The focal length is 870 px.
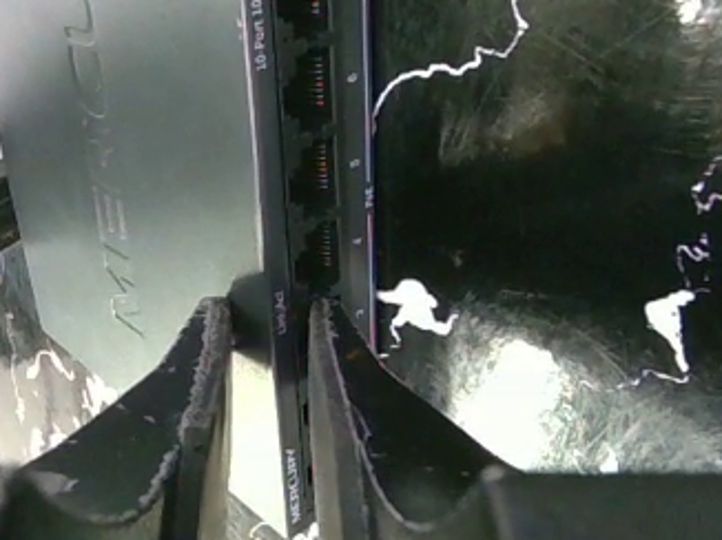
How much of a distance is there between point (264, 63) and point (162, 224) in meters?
0.043

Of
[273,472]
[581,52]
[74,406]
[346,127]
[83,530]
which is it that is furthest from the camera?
[74,406]

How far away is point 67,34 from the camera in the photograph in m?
0.144

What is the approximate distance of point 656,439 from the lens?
0.127m

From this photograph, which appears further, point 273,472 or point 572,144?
point 273,472

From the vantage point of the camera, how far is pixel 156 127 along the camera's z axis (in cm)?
13.7

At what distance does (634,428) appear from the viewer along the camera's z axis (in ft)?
0.422

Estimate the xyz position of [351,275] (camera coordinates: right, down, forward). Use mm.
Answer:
(-2, 1, 144)

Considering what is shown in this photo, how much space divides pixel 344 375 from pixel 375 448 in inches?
0.90

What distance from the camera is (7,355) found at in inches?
13.74

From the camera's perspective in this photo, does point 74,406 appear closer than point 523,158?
No

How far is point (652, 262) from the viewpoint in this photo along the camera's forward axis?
0.116m

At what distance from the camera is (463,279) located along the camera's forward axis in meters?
0.141

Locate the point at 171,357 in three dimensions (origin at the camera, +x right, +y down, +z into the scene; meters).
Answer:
(-0.025, 0.011, 0.112)

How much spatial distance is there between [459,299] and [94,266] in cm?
7.8

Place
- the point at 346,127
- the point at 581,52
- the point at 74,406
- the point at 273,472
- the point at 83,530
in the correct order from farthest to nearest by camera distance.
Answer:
the point at 74,406 > the point at 273,472 > the point at 346,127 > the point at 581,52 > the point at 83,530

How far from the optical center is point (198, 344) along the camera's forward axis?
11.8cm

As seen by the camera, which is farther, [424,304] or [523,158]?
[424,304]

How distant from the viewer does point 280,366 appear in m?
0.143

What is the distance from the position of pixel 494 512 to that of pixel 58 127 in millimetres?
145

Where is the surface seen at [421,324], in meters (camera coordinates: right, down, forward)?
(0.010, 0.009, 0.153)

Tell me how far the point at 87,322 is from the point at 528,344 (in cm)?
10.2

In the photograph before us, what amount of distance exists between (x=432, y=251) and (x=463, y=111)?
2.6 cm
